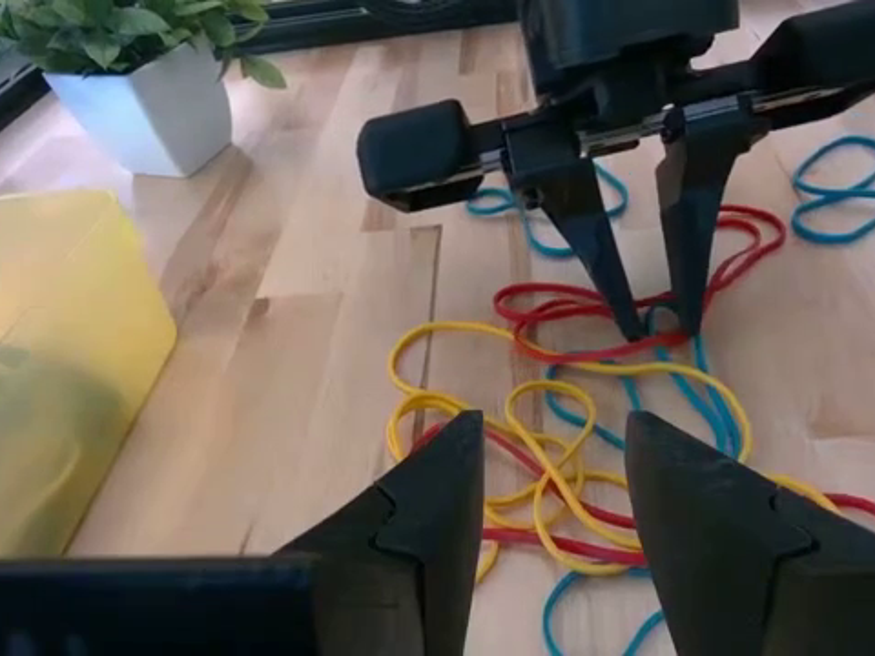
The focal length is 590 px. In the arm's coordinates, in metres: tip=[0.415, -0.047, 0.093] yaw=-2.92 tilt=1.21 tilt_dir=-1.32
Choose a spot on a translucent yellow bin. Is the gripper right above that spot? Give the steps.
Translucent yellow bin: pixel (37, 440)
Where the gripper would land: (565, 622)
Error right in the image ≈ -0.161 m
Error up in the image ≈ 0.046 m
Image right, in the arm's axes = (cos(yaw), sin(yaw)) = (cos(-2.92), sin(-2.92)) = (-0.976, -0.220)
Image up, in the arm's axes = (-sin(yaw), cos(yaw)) = (0.220, -0.976)
Move = error right × image right + error up × image up = -0.161 × (-0.976, -0.220) + 0.046 × (0.220, -0.976) = (0.167, -0.009) m
Goal = tip + move = (0.415, -0.047) + (0.167, -0.009) = (0.582, -0.056) m
Distance to move = √(0.167² + (-0.009)²) = 0.167 m
Lined up (within 0.02 m)? 0.167 ≥ 0.02, so no
